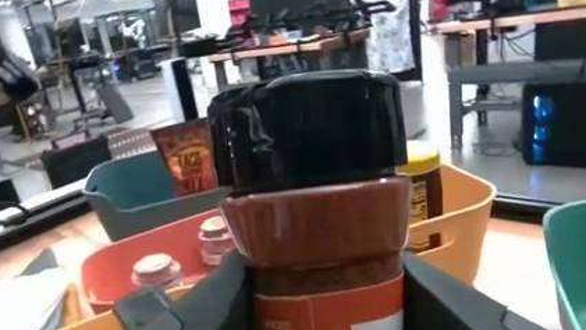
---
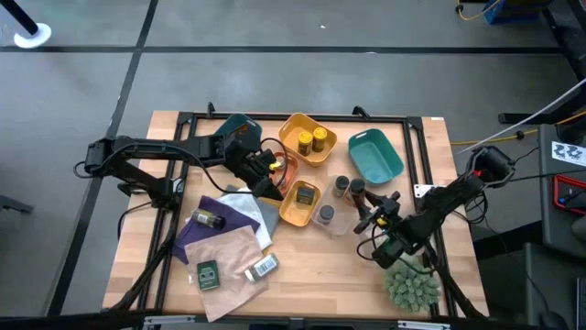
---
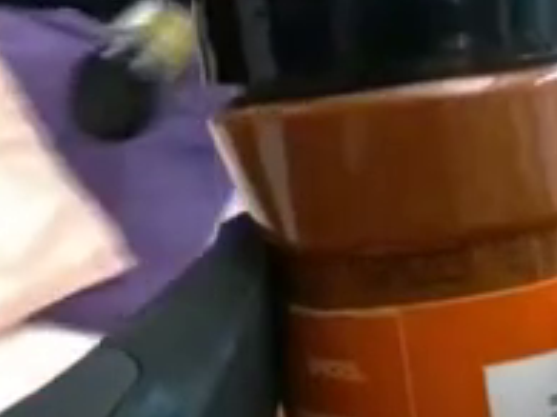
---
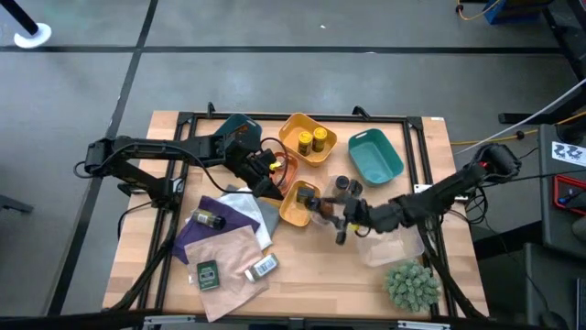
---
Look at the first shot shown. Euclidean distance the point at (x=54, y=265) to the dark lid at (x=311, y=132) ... 45.2 cm
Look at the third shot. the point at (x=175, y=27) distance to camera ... 50.6 cm
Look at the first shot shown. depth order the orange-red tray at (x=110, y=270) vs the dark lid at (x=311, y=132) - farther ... the orange-red tray
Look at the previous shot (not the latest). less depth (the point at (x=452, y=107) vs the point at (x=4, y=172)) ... the point at (x=452, y=107)
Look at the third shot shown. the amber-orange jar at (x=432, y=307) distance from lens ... 8.5 cm
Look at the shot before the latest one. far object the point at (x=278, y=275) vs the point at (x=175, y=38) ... the point at (x=175, y=38)
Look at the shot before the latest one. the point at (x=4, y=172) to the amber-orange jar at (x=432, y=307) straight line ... 37.1 cm
